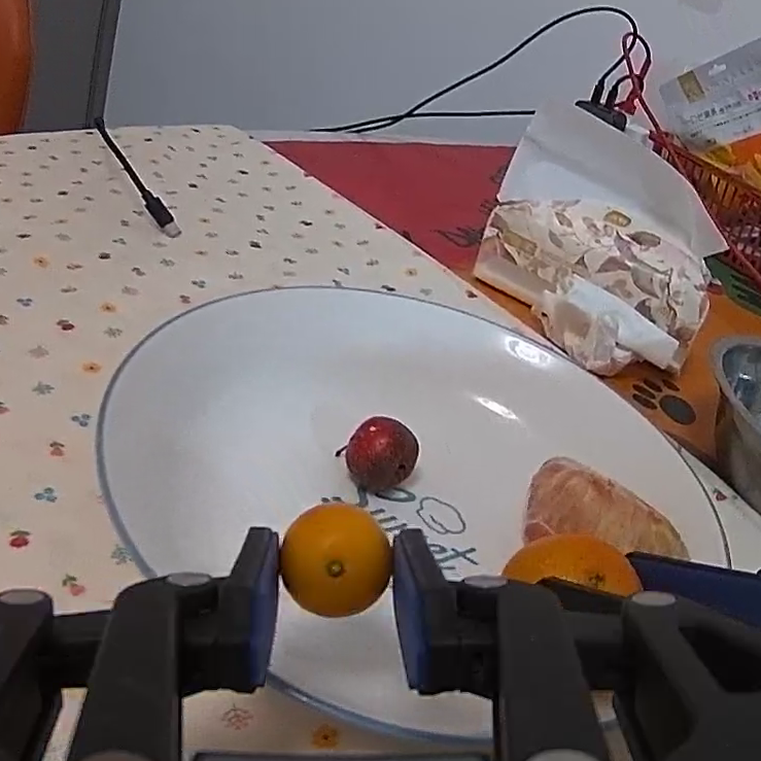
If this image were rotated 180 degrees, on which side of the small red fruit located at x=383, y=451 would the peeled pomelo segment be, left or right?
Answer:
left
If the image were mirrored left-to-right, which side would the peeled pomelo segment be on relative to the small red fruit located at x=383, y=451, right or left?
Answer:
left
